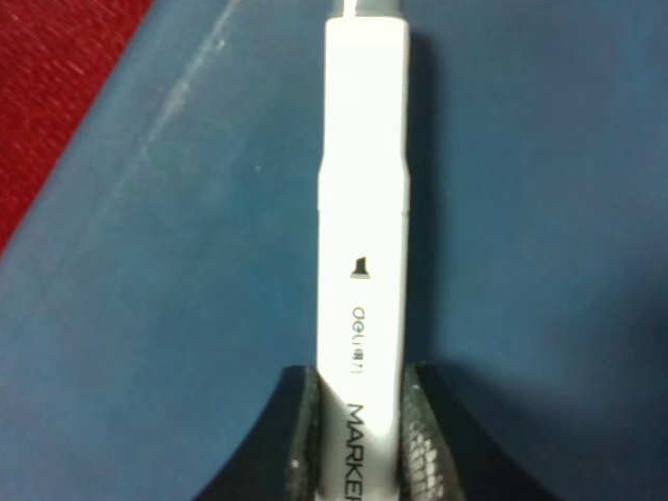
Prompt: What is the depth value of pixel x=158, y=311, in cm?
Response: 13.0 cm

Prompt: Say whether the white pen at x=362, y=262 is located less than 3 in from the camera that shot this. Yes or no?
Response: No

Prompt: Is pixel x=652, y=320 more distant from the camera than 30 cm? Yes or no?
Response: No

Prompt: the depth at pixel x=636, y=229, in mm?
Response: 119 mm

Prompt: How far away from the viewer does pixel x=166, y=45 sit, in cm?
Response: 11.9 cm

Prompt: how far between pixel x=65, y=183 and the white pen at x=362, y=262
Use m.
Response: 0.064 m

